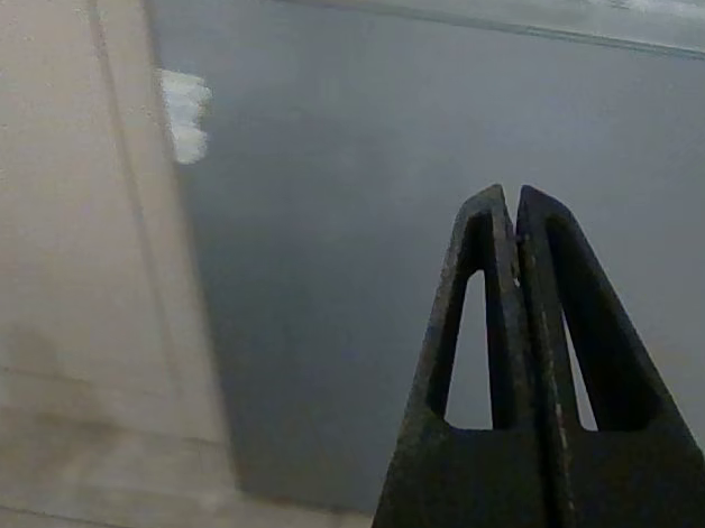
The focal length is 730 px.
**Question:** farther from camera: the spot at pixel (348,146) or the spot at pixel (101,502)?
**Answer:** the spot at pixel (101,502)

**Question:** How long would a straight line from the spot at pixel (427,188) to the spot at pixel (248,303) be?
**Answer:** 261 millimetres

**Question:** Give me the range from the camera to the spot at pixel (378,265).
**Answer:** 755 millimetres

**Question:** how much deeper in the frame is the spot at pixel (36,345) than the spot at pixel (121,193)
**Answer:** 225 millimetres

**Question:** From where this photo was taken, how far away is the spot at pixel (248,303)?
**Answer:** 826 millimetres

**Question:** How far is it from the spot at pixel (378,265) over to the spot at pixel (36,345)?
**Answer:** 560 millimetres

